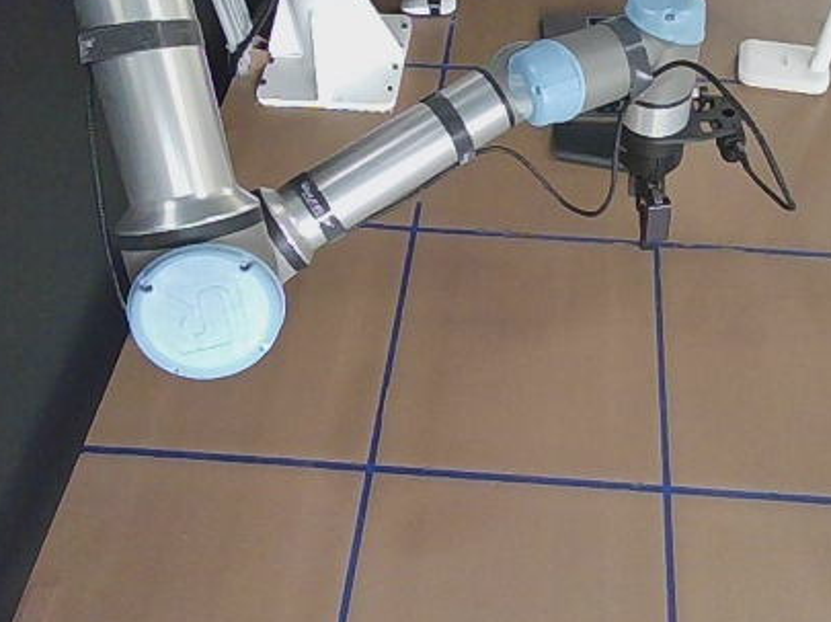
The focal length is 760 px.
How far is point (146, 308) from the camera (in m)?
0.58
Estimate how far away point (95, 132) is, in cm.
59.7
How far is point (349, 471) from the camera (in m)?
1.02
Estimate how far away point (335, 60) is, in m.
1.40
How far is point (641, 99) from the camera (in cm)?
77.4
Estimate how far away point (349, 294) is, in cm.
118.3
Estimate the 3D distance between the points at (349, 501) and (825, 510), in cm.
62.4
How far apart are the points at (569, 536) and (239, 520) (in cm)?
42.8
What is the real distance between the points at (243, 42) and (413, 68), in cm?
32.0
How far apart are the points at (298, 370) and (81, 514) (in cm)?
32.5
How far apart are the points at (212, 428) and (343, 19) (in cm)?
73.4
